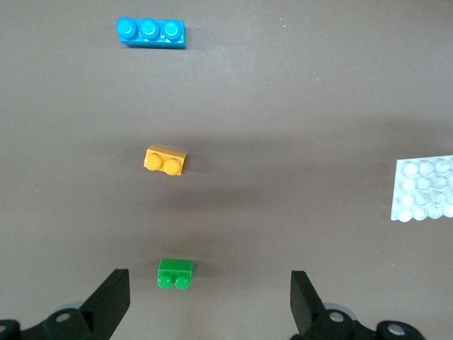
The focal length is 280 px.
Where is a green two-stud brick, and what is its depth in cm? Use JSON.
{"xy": [173, 272], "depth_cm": 51.2}
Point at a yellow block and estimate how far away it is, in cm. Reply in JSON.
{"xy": [164, 159], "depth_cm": 45.3}
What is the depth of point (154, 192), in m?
0.51
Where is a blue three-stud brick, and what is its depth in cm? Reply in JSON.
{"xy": [146, 32], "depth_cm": 39.3}
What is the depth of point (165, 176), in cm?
49.9
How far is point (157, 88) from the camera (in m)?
0.46
